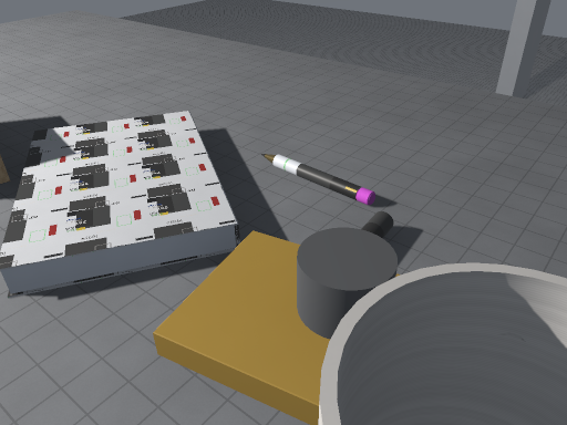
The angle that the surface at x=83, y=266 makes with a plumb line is 0 degrees.
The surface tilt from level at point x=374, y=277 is 0 degrees.
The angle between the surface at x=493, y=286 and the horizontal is 90 degrees.
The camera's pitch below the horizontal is 33 degrees.
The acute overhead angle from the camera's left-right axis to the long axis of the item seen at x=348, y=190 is 42 degrees.
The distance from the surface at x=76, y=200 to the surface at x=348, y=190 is 188 millimeters.
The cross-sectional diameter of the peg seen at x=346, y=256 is 47 millimeters.
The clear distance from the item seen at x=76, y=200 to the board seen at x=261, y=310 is 8 millimeters.
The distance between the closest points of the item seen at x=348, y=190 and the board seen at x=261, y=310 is 79 millimeters.
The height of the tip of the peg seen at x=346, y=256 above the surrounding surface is 32 millimeters.
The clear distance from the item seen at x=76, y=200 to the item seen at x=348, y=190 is 47 millimeters.
